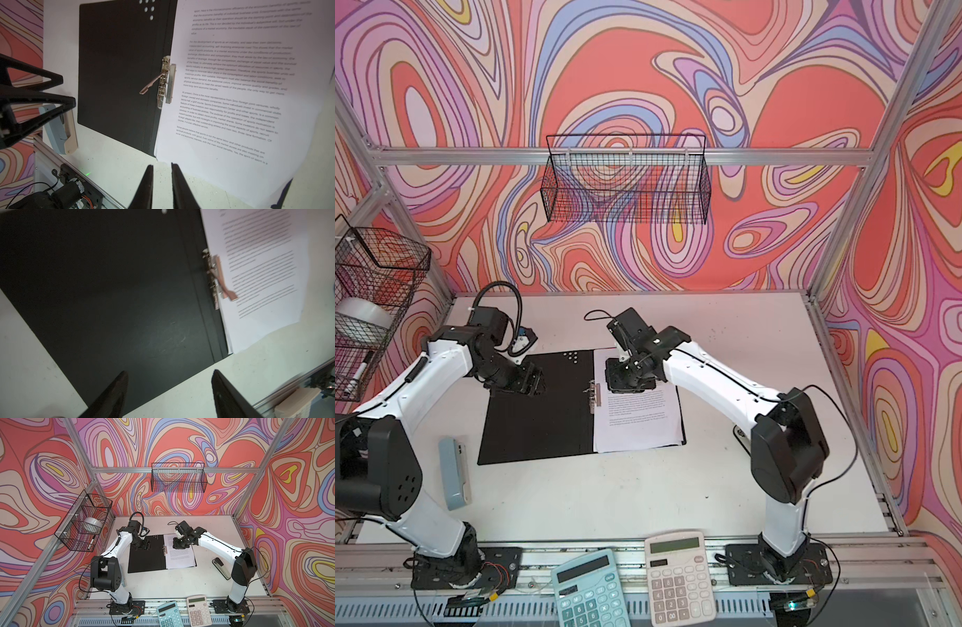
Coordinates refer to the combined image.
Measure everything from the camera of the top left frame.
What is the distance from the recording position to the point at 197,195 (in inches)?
9.20

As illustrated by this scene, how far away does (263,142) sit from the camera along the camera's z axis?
181mm

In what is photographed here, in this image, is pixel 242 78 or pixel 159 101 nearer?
pixel 242 78

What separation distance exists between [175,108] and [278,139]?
164mm

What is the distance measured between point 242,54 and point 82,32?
0.375 meters

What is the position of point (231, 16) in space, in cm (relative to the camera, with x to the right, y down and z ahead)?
(10.8, -12.6, 18.1)

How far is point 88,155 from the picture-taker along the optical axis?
0.360m

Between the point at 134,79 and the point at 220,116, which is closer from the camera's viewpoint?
the point at 220,116

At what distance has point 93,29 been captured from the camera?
296mm

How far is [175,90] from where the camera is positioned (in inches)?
8.96

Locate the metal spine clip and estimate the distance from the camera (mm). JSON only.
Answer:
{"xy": [165, 83], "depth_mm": 232}

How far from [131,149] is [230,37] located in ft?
0.958

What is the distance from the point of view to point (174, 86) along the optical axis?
0.227 meters

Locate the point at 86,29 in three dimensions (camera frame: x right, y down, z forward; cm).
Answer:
(-19.7, -18.3, 30.6)

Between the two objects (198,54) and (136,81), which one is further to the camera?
(136,81)

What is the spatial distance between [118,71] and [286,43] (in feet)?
0.974

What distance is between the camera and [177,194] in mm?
66

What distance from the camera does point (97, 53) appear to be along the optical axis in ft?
0.980
